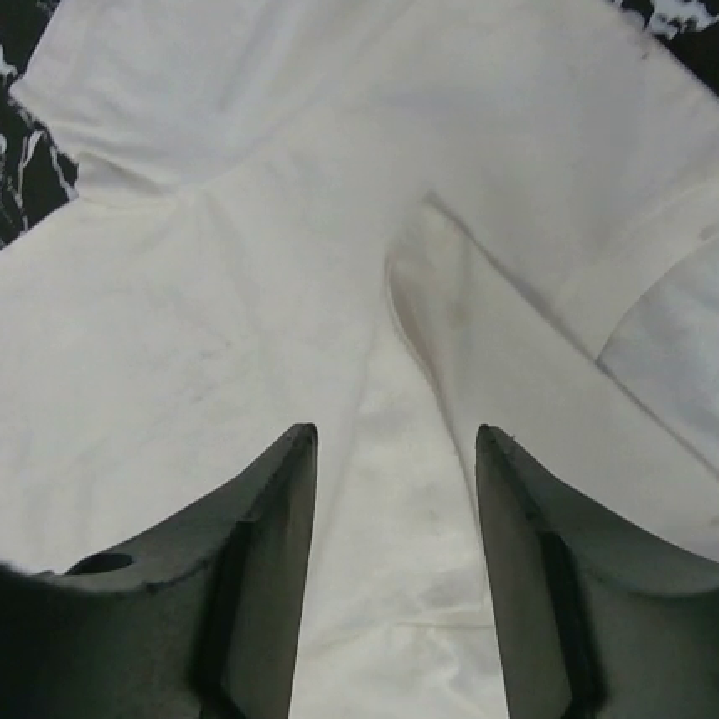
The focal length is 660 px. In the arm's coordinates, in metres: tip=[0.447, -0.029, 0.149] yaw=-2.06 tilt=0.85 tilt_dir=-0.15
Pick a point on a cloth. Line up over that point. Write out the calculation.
Cloth: at (389, 180)
Where the gripper would land: (514, 375)
Offset right in the image ≈ -0.053 m
Offset up in the image ≈ 0.084 m
Image right, in the arm's axes = (cos(yaw), sin(yaw)) = (cos(-2.06), sin(-2.06)) = (-0.470, -0.883)
Image up, in the arm's axes = (-sin(yaw), cos(yaw)) = (0.883, -0.470)
Move = offset right × image right + offset up × image up = -0.053 × (-0.470, -0.883) + 0.084 × (0.883, -0.470) = (0.099, 0.007) m
Target = tip + move = (0.447, -0.029) + (0.099, 0.007) = (0.546, -0.022) m
Length of the move = √(0.099² + 0.007²) = 0.099 m
Lined up before moving (within 0.02 m)? 0.099 ≥ 0.02, so no
